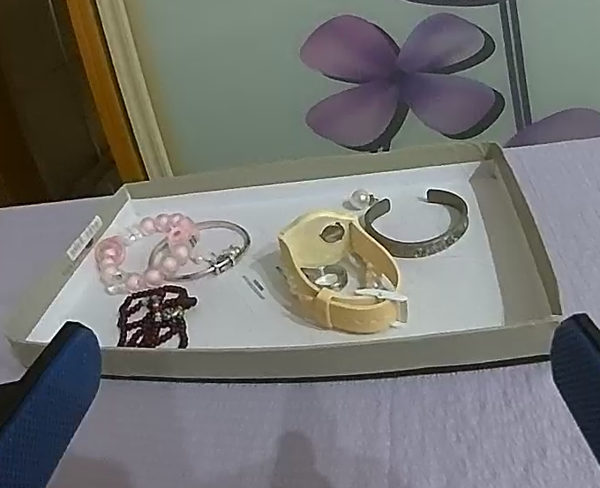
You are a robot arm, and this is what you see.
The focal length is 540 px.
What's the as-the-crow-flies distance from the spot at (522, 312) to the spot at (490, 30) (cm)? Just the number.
53.5
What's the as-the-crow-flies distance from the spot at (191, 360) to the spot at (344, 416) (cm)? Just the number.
7.9
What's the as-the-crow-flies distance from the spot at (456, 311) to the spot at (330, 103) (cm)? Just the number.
53.6
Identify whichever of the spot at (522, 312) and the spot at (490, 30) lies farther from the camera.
spot at (490, 30)
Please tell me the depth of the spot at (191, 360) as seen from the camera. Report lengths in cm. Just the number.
26.1
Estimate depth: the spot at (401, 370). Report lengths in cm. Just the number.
24.6
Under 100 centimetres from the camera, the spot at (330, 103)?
yes
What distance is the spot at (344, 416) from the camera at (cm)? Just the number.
23.9
